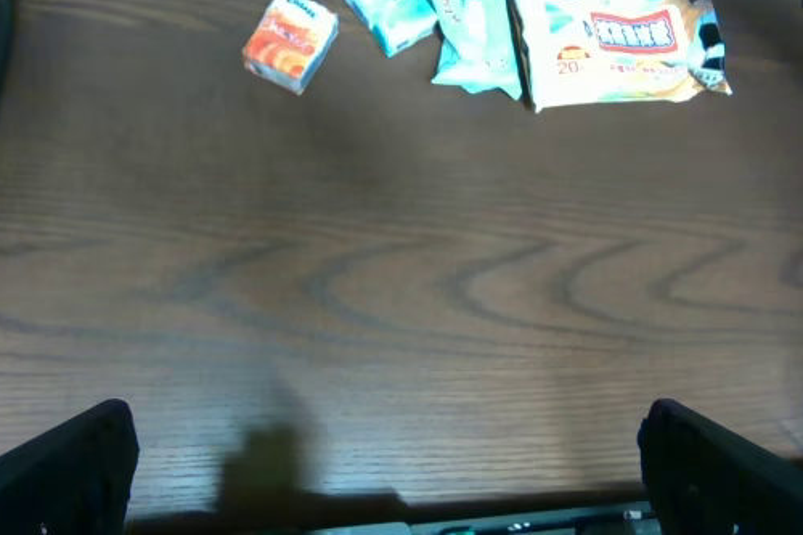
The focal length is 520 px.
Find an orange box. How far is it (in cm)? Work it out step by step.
Position in the image: (294, 34)
Edge pixels: (268, 79), (313, 1)
Apparent size = √((313 − 268)² + (79 − 1)²) = 90 px
True size ≈ 7.5 cm
Depth = focal length × true size ÷ apparent size = 520 × 7.5 ÷ 90 = 43.3 cm
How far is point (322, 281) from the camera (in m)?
0.408
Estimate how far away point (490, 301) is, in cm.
42.9
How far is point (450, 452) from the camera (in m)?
0.399
